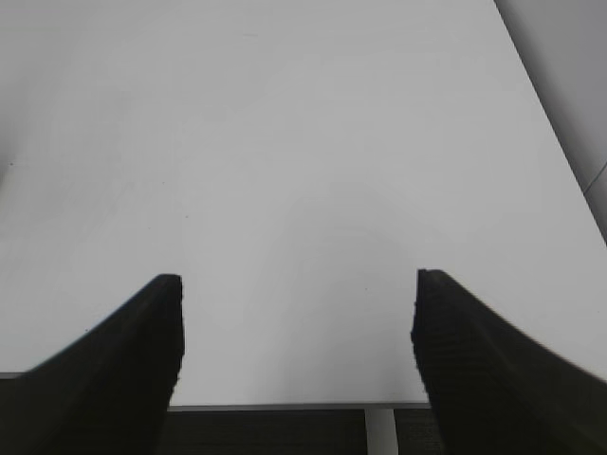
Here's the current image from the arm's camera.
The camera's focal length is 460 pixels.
Question: For the log: distance between point [78, 221] and point [122, 109]? Answer in inches.
Answer: 5.7 in

Question: How much is the distance from point [364, 401] to point [265, 133]? Answer in inches.
Answer: 10.9 in

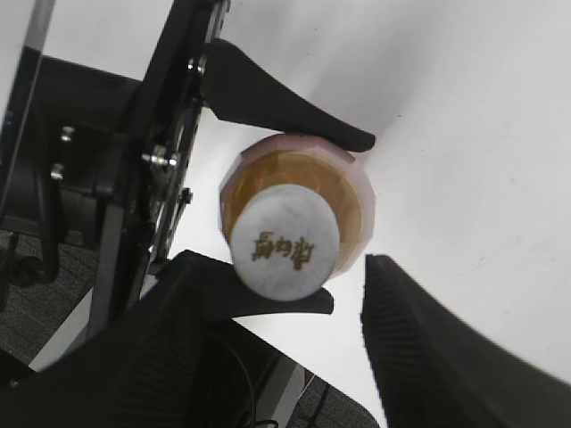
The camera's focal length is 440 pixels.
Question: For the log: distance between point [238, 18] and point [337, 139]? Answer in inches.
Answer: 7.5 in

Question: How much is the distance from point [164, 333] to point [370, 401]? Answer in inches.
Answer: 12.5 in

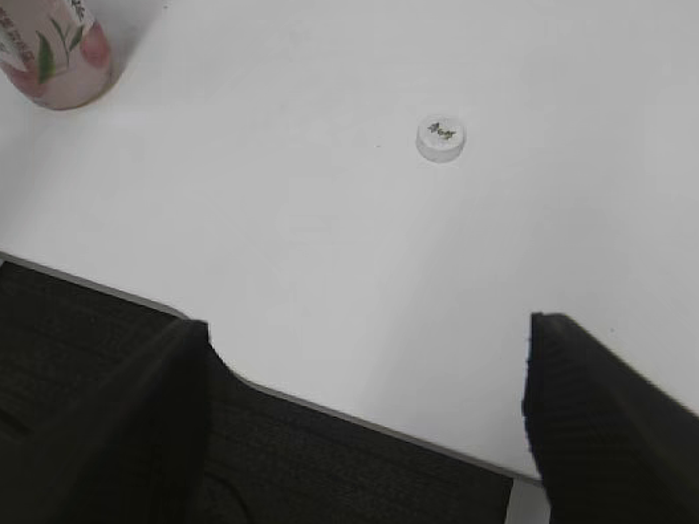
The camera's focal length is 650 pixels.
Question: For the log: distance between point [90, 101] and point [20, 36]? Answer in inches.
Answer: 2.6 in

Question: How much is the distance from point [459, 113] to point [694, 23]? Answer in inches.
Answer: 7.4 in

